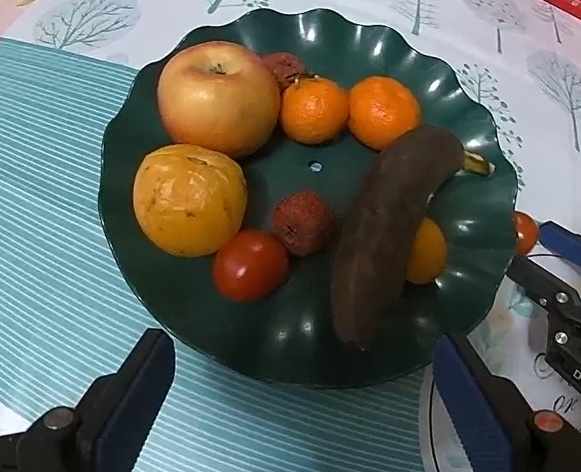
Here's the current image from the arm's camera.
range to the point at <425, 195> (cm): 18.6
3D distance between the point at <312, 176> and the point at <425, 195> (cm): 7.2
real distance the point at <160, 99> to the point at <202, 228> (cm): 7.0
the point at <566, 183> / the point at <14, 272> distance (cm): 38.6
the point at <215, 268> depth (cm): 19.1
camera-to-point at <566, 183> distance (cm): 26.8
